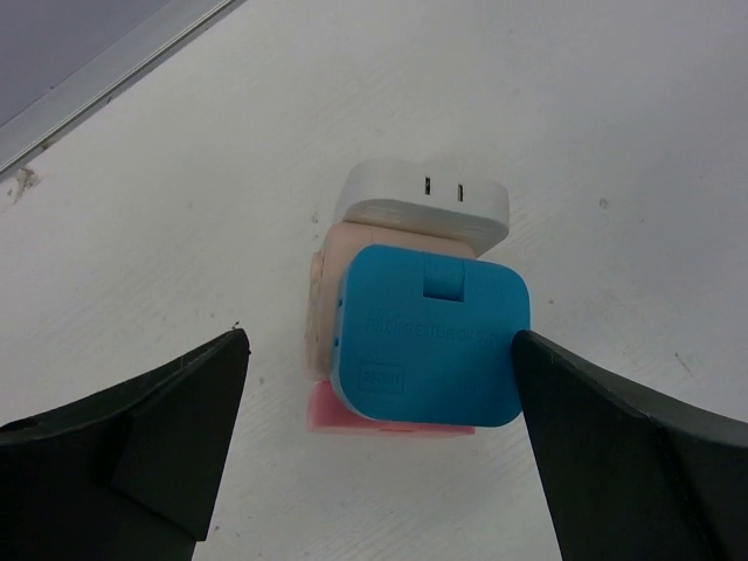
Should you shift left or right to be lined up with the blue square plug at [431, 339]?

right

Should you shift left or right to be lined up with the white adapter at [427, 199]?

right

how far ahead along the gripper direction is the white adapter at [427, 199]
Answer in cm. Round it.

4

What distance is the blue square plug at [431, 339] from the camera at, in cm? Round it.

14

